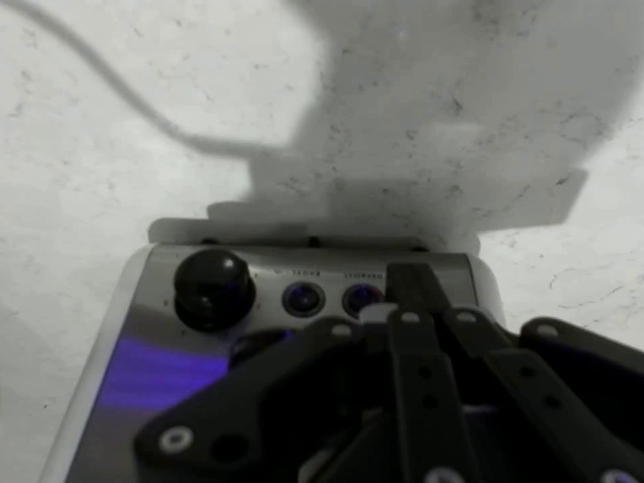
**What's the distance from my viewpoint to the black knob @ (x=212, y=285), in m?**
0.170 metres.

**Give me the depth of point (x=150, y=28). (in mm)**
157 millimetres.

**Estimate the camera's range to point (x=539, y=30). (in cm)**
15.4 centimetres.

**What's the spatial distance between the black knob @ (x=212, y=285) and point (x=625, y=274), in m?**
0.198 metres.

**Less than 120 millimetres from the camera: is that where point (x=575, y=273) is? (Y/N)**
N.

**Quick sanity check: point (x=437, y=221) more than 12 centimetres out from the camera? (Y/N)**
Y.

